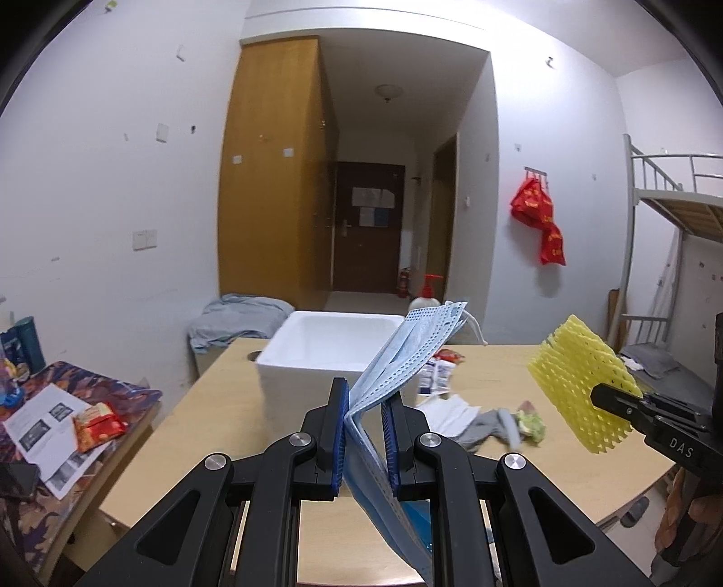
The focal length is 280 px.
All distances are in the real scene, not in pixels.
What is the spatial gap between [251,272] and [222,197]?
579 millimetres

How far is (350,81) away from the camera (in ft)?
6.75

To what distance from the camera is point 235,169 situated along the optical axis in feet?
5.09

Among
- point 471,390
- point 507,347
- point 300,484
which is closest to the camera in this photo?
point 300,484

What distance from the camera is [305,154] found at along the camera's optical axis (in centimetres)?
161.9

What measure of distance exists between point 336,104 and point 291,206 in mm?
2088

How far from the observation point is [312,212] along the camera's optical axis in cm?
217.5

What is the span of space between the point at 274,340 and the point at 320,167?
8.076 feet

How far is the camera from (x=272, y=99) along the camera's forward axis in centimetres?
140.1

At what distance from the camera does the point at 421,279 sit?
3.52 m

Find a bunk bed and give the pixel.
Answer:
[668,216]

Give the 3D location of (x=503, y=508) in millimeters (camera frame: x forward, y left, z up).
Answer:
(55, -38, -53)

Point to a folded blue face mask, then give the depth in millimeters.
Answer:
[409, 347], 127 millimeters

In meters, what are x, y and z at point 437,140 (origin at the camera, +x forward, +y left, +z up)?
(2.721, -0.871, 2.036)

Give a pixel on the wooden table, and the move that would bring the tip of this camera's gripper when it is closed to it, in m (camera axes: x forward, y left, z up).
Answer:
(225, 415), offset (0.280, 0.234, -0.137)

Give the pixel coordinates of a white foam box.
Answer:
[326,356]

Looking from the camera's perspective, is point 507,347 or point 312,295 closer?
point 507,347

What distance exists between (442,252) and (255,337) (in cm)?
233.0

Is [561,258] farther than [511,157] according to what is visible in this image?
Yes

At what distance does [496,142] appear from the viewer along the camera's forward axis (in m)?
1.46

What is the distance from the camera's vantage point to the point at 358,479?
102 millimetres
